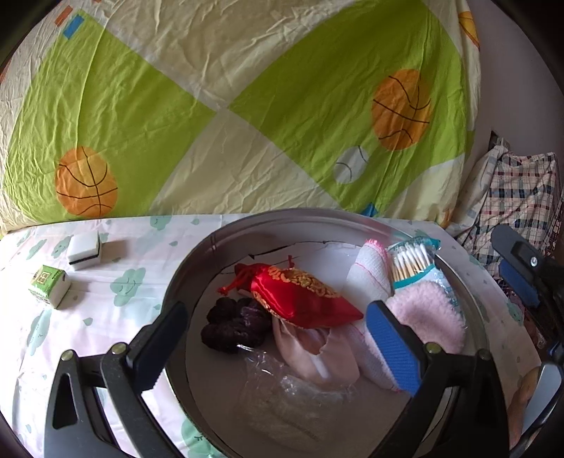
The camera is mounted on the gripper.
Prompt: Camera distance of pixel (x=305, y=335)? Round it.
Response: Looks like 0.14 metres.

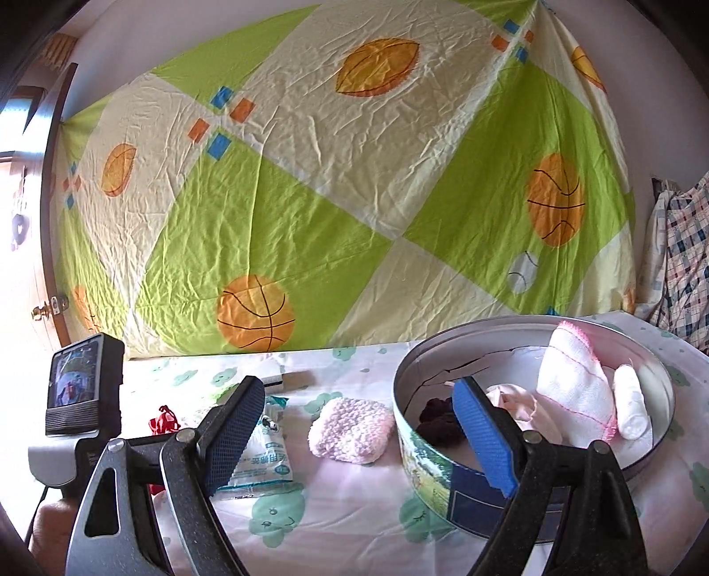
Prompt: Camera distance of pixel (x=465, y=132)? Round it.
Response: Looks like 0.32 metres.

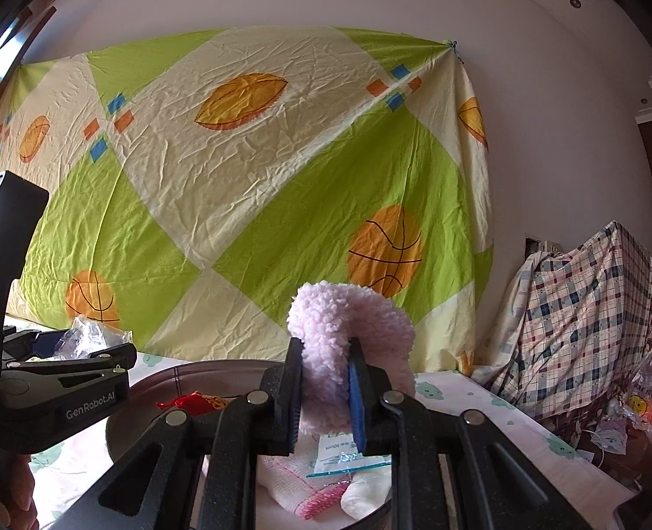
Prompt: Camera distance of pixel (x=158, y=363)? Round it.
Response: Looks like 0.38 metres.

